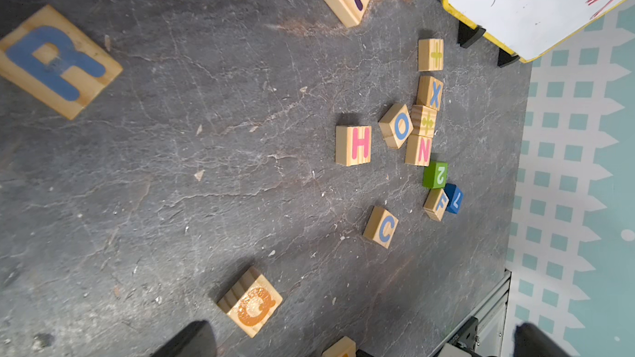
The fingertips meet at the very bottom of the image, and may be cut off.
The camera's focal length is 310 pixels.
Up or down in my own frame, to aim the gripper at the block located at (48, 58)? up
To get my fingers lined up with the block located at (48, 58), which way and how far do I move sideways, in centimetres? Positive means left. 12.0
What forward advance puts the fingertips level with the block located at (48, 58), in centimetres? 6.1
